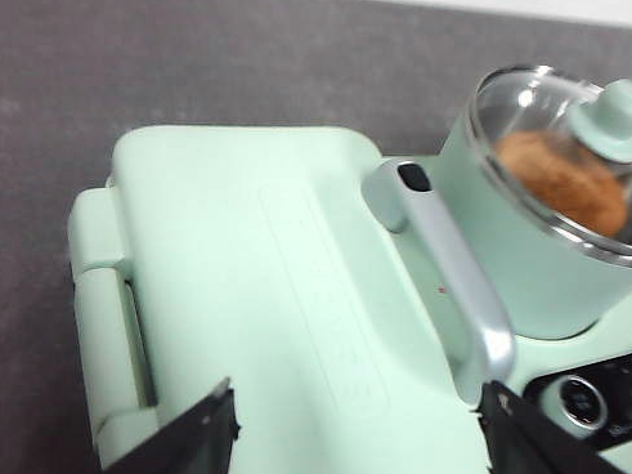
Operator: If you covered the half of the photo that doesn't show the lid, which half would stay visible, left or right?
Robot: right
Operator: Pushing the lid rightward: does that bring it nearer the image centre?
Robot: no
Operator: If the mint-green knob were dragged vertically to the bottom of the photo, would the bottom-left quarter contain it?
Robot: no
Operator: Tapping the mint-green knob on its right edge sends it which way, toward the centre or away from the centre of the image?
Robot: toward the centre
